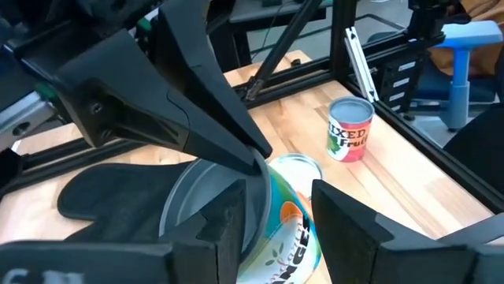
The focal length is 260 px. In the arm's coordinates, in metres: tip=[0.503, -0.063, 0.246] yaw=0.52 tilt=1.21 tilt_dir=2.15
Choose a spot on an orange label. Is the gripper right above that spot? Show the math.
Orange label: at (276, 217)
Going straight down, the gripper lands at: (277, 189)
Error right in the image ≈ -0.001 m
Error up in the image ≈ -0.014 m
Image right, in the arm's axes = (cos(yaw), sin(yaw)) = (cos(0.52), sin(0.52)) = (0.868, 0.497)
Image up, in the arm's axes = (-sin(yaw), cos(yaw)) = (-0.497, 0.868)
Move = error right × image right + error up × image up = -0.001 × (0.868, 0.497) + (-0.014) × (-0.497, 0.868) = (0.006, -0.013) m
Goal = tip + move = (0.503, -0.063) + (0.006, -0.013) = (0.509, -0.076) m
Distance to move = √(0.006² + (-0.013)²) = 0.014 m
Lined up (within 0.02 m)? 0.014 < 0.02, so yes
